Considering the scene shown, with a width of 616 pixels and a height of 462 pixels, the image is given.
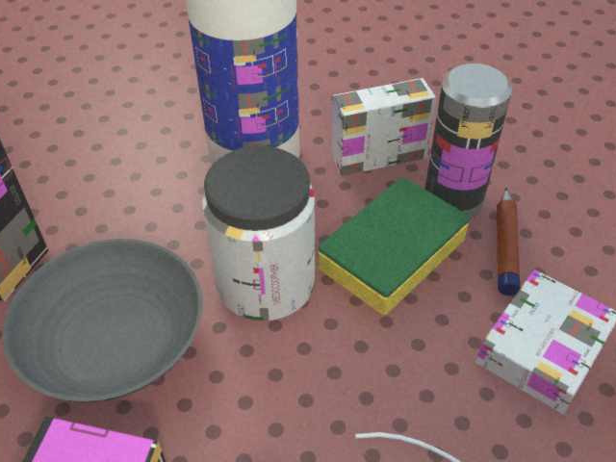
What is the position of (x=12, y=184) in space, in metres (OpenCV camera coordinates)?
(-0.226, -0.036, 0.536)

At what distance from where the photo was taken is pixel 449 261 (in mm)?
593

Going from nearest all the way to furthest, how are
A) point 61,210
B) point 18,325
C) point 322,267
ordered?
point 18,325, point 322,267, point 61,210

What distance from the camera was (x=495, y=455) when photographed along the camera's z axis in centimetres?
47.9

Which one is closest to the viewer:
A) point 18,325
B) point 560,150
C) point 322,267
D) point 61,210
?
point 18,325

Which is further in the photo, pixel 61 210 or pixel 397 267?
pixel 61 210

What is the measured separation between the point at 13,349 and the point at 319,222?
26.8cm

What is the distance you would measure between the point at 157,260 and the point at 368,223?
173 mm

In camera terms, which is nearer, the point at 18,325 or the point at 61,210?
the point at 18,325

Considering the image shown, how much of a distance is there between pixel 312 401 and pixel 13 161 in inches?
15.21

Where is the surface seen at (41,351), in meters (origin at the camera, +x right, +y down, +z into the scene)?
(-0.197, 0.090, 0.522)

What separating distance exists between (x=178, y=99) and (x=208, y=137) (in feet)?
0.399

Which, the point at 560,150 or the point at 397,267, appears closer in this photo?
the point at 397,267

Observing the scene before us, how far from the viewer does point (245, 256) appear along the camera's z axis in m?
0.491

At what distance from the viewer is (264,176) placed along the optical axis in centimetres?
49.1

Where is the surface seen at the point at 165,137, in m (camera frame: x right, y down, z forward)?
(-0.143, -0.094, 0.703)

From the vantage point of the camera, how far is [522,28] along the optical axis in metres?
0.827

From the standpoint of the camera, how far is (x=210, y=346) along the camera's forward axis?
539mm

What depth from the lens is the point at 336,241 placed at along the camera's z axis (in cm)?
57.0

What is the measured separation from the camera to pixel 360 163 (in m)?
0.657

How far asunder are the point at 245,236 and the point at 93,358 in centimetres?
15.8

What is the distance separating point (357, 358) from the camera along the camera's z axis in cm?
53.1

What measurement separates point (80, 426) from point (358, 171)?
0.348 metres
